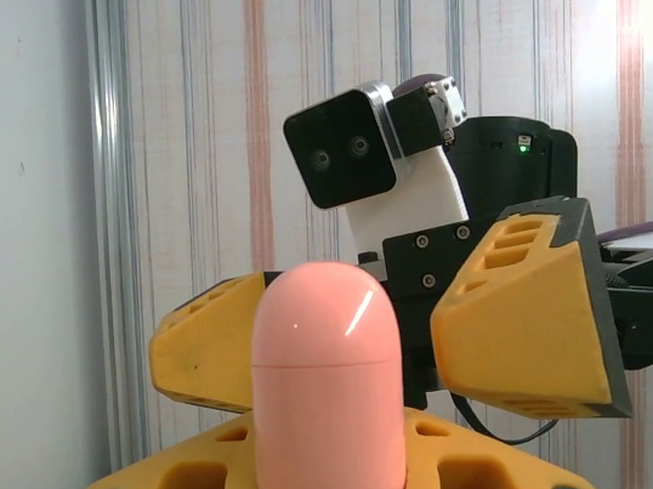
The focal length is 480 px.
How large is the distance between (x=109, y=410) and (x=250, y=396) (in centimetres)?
73.0

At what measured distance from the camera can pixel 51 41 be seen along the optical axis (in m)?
0.750

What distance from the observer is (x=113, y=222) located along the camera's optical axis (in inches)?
30.81

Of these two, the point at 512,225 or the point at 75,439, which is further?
the point at 75,439

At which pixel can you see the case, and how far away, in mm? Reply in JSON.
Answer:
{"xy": [329, 408], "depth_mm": 59}

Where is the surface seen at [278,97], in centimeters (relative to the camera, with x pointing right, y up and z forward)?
(-7.3, 22.4, 73.5)

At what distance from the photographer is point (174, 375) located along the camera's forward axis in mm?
158

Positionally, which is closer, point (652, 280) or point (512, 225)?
point (512, 225)

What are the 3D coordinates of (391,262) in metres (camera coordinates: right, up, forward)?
(0.024, -0.007, 0.179)

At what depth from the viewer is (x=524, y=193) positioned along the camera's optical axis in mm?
234

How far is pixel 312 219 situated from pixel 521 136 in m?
0.512

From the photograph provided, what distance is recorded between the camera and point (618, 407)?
9.4 centimetres

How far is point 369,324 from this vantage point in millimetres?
63

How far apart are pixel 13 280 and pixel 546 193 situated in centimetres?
70.7

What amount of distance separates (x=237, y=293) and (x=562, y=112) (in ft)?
2.041

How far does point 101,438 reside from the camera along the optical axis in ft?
2.766

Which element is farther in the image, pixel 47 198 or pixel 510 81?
pixel 47 198

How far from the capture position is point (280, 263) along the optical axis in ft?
2.439
